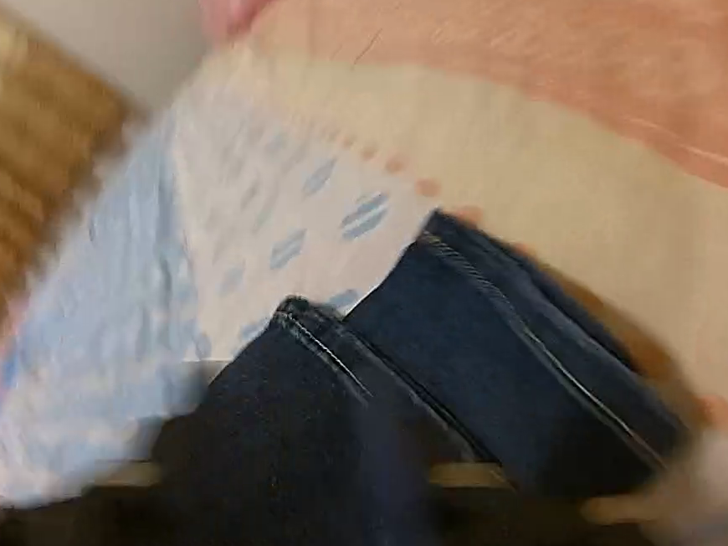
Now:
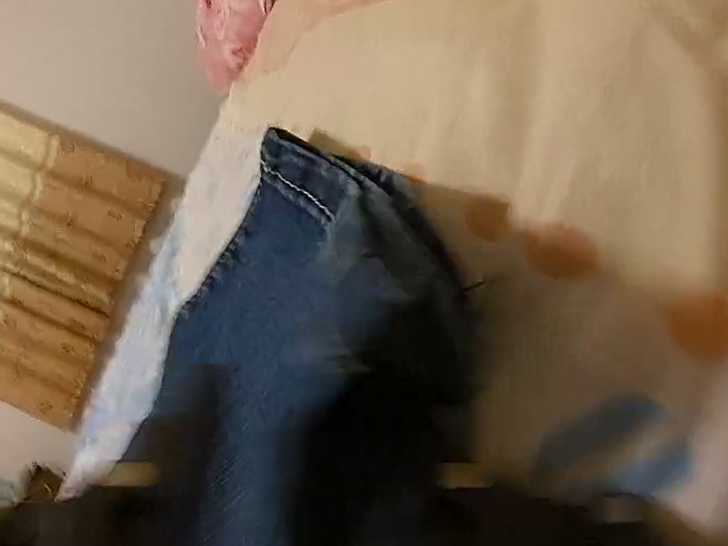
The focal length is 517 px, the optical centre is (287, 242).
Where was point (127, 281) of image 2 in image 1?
[66, 196]
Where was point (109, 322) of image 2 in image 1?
[38, 233]
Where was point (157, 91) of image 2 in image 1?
[139, 13]
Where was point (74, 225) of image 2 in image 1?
[24, 128]
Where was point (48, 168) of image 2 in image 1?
[11, 65]
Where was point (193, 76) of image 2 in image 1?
[179, 6]
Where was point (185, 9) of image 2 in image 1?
out of view
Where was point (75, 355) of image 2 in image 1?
out of view
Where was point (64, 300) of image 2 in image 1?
out of view
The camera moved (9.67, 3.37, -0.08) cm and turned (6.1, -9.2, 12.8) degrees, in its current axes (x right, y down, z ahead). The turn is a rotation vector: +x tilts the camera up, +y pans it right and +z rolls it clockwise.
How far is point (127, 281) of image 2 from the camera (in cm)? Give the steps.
Match in image 1: (66, 196)
Lens distortion: too large to triangulate
Depth: about 242.8 cm
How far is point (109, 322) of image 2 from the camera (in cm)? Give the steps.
Match in image 1: (38, 233)
Lens distortion: too large to triangulate
Depth: about 241.8 cm
